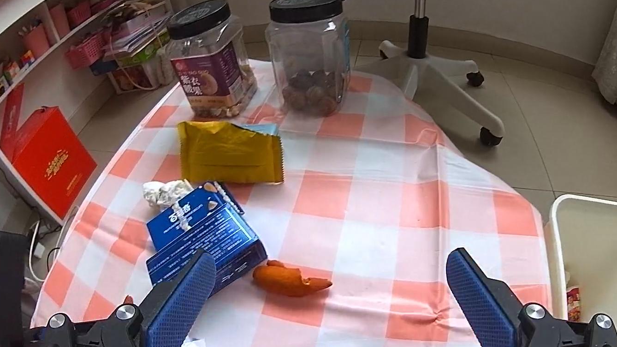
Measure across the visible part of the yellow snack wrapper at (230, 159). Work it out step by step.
Actual span: about 6.7 cm
Opposite edges: (230, 122), (230, 182)
Span in the image = 182 - 122 = 60 px
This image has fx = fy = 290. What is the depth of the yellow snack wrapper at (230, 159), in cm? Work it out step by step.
Distance = focal length * actual span / span in the image = 290 * 6.7 / 60 = 32.4 cm
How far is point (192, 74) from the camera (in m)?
0.349
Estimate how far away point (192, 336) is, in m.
0.211
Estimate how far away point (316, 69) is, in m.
0.344
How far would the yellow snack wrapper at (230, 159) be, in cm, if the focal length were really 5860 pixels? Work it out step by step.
Distance = focal length * actual span / span in the image = 5860 * 6.7 / 60 = 654.4 cm
